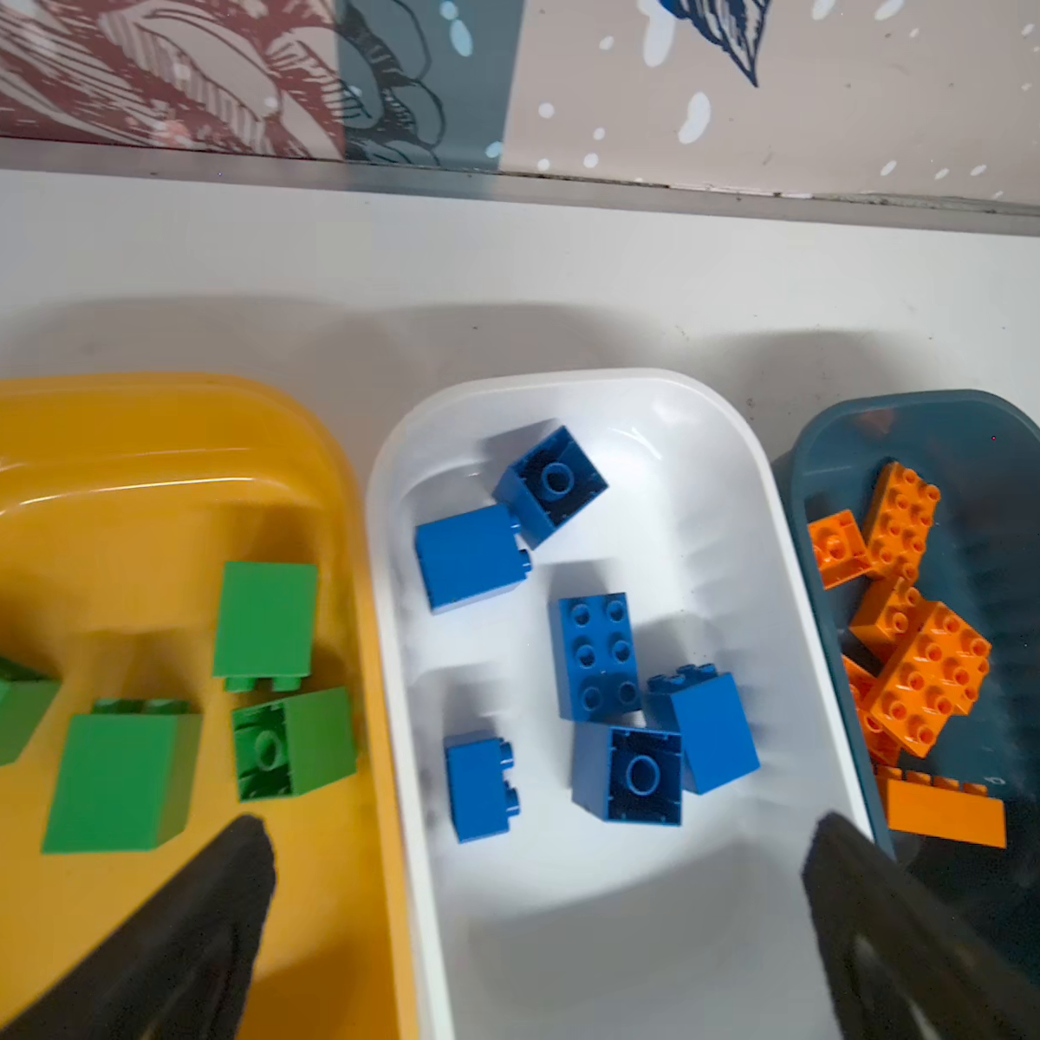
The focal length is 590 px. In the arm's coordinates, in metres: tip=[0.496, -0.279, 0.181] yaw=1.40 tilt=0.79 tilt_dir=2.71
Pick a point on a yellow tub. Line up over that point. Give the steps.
Yellow tub: pixel (68, 405)
Spot straight below the gripper: (429, 755)
Gap right in the image ≈ -0.127 m
Gap up in the image ≈ 0.106 m
Image right, in the arm's axes = (cos(yaw), sin(yaw)) = (cos(1.40), sin(1.40)) = (0.170, 0.985)
Image up, in the arm's axes = (-sin(yaw), cos(yaw)) = (-0.985, 0.170)
Move = gap right × image right + gap up × image up = -0.127 × (0.170, 0.985) + 0.106 × (-0.985, 0.170) = (-0.126, -0.107) m
Target = tip + move = (0.496, -0.279) + (-0.126, -0.107) = (0.370, -0.386) m
Distance to move = √((-0.126)² + (-0.107)²) = 0.165 m
Lined up before moving (within 0.02 m)? 0.165 ≥ 0.02, so no
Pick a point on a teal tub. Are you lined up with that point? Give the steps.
Teal tub: pixel (986, 405)
Spot straight below the gripper: (429, 755)
Gap right in the image ≈ 0.256 m
Gap up in the image ≈ 0.149 m
Image right, in the arm's axes = (cos(yaw), sin(yaw)) = (cos(1.40), sin(1.40)) = (0.170, 0.985)
Image up, in the arm's axes = (-sin(yaw), cos(yaw)) = (-0.985, 0.170)
Move = gap right × image right + gap up × image up = 0.256 × (0.170, 0.985) + 0.149 × (-0.985, 0.170) = (-0.103, 0.277) m
Target = tip + move = (0.496, -0.279) + (-0.103, 0.277) = (0.393, -0.002) m
Distance to move = √((-0.103)² + 0.277²) = 0.296 m
Lined up (within 0.02 m)? 0.296 ≥ 0.02, so no
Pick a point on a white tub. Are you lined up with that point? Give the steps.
White tub: pixel (605, 383)
Spot straight below the gripper: (429, 755)
Gap right in the image ≈ 0.057 m
Gap up in the image ≈ 0.135 m
Image right, in the arm's axes = (cos(yaw), sin(yaw)) = (cos(1.40), sin(1.40)) = (0.170, 0.985)
Image up, in the arm's axes = (-sin(yaw), cos(yaw)) = (-0.985, 0.170)
Move = gap right × image right + gap up × image up = 0.057 × (0.170, 0.985) + 0.135 × (-0.985, 0.170) = (-0.123, 0.079) m
Target = tip + move = (0.496, -0.279) + (-0.123, 0.079) = (0.373, -0.200) m
Distance to move = √((-0.123)² + 0.079²) = 0.146 m
Lined up (within 0.02 m)? 0.146 ≥ 0.02, so no
